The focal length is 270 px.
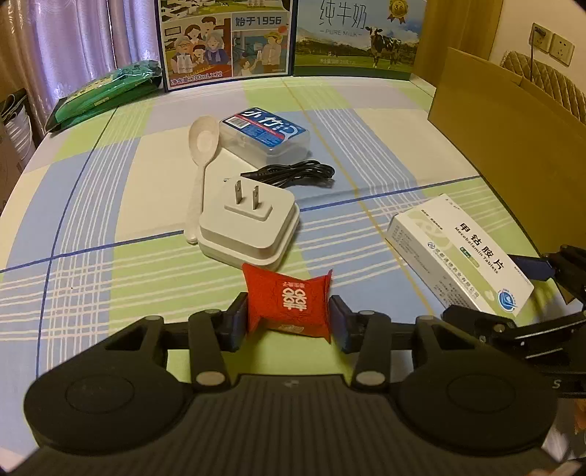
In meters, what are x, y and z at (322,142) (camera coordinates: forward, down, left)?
(0.294, -0.103, -0.035)

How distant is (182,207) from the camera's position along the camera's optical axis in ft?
0.722

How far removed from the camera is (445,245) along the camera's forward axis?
0.581ft

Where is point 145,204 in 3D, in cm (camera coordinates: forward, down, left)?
(22.0, -2.6, 13.1)

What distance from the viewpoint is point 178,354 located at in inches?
5.57

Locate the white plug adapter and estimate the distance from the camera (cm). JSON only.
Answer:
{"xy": [249, 227], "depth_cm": 17.7}

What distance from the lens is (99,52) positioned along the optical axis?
812mm

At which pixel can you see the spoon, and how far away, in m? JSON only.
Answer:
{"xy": [200, 168], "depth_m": 0.253}

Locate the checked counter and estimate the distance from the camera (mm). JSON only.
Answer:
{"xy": [110, 205], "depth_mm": 217}

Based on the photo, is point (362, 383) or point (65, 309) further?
point (65, 309)

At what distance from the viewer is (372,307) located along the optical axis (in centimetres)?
17.3

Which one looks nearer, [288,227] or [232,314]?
[232,314]

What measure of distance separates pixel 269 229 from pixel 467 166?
28.5 cm

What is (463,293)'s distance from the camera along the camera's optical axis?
15.2cm

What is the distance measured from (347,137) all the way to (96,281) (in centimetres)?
29.6

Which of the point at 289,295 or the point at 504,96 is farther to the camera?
the point at 504,96

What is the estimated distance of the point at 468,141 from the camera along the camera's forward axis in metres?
0.294

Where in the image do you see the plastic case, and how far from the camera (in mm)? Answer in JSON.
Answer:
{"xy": [264, 134], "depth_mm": 241}

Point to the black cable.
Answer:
(293, 172)

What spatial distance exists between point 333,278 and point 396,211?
3.70 inches

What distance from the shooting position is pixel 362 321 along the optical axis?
104 millimetres

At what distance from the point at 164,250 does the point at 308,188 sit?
13.4cm

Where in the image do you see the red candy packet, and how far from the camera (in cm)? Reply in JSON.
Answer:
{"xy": [289, 298], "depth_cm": 14.4}
